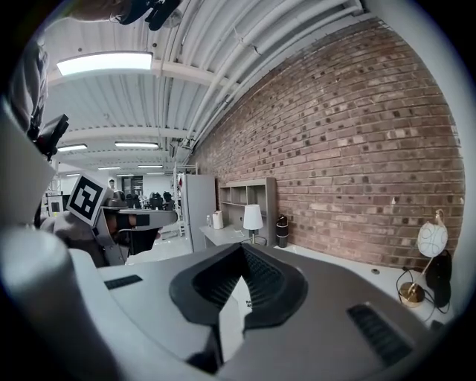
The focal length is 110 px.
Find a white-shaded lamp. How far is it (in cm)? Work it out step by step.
Position in the image: (251, 220)
Endpoints: (243, 223), (262, 223)
Apparent span = 262 - 243 = 19 px
Actual span ≈ 14.7 cm
Distance from the camera = focal length * actual span / apparent span = 110 * 14.7 / 19 = 85.1 cm
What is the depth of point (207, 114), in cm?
162.4
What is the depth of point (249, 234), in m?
1.107
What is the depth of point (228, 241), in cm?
103.8
